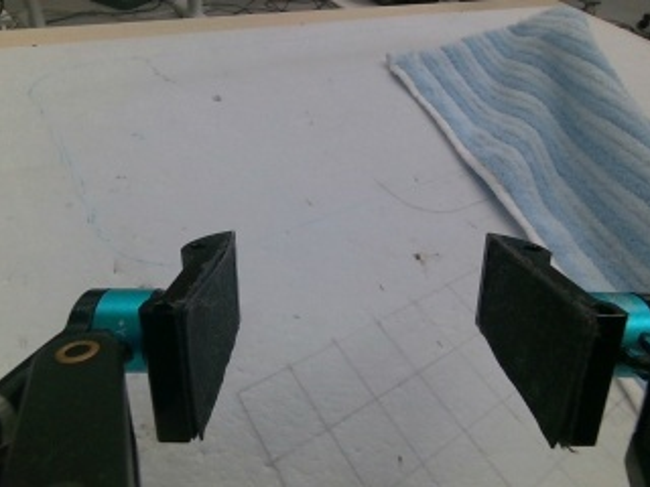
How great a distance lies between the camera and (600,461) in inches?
5.78

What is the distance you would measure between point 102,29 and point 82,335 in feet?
1.012

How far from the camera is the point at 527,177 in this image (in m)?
0.261

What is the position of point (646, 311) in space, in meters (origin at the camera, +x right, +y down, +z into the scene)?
(0.056, 0.012, 0.077)

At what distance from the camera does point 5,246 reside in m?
0.164

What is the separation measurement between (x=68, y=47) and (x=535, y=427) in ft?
1.070

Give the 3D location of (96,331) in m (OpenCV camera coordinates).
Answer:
(-0.037, 0.014, 0.070)

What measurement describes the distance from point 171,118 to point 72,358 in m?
0.203

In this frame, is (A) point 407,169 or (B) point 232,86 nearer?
(A) point 407,169

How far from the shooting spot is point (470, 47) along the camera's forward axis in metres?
0.349

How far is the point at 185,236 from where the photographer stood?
0.600 feet

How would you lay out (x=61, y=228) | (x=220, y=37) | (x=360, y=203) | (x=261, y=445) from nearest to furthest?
(x=261, y=445), (x=61, y=228), (x=360, y=203), (x=220, y=37)

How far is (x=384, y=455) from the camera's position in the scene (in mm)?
136

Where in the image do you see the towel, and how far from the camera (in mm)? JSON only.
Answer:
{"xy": [598, 153], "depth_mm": 241}

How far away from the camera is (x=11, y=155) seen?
0.199 m

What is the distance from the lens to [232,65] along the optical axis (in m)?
0.296

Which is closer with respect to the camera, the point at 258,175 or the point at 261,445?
the point at 261,445

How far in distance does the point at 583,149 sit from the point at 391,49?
0.181 metres
